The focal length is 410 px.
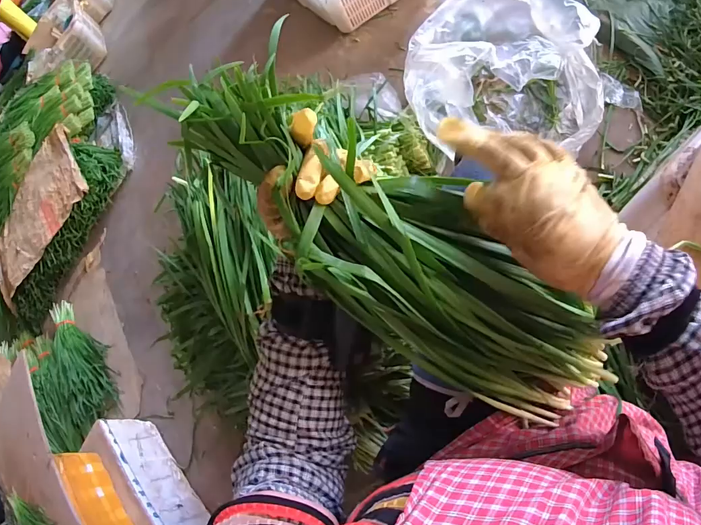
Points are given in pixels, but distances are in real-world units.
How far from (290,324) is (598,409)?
314 mm

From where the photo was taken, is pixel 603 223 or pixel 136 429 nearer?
pixel 603 223

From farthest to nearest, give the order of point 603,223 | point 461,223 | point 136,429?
point 136,429 > point 461,223 > point 603,223

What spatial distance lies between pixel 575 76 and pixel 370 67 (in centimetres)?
59.8

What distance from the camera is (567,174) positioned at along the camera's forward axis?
25.2cm

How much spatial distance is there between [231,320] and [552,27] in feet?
3.191

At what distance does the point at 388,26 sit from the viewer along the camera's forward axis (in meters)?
1.138

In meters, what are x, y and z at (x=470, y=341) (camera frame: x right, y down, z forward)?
(0.094, 0.064, 0.316)

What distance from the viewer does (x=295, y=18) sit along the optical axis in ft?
4.477

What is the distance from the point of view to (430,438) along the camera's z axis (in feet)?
1.433

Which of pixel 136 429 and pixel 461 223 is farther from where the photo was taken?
pixel 136 429

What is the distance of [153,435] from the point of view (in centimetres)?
109.9

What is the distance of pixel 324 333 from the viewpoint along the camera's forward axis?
361 millimetres

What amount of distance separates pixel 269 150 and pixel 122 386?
52.69 inches

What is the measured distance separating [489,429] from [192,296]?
0.510 metres

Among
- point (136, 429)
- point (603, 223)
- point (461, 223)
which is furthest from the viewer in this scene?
point (136, 429)

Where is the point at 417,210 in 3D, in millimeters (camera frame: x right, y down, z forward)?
(52, -41, 322)

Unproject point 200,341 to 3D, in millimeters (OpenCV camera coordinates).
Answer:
(-260, 133, 664)

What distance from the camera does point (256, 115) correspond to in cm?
29.6

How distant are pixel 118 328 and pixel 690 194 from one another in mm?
1599

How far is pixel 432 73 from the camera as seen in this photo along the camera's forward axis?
80.1 cm

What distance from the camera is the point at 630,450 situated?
0.977 ft
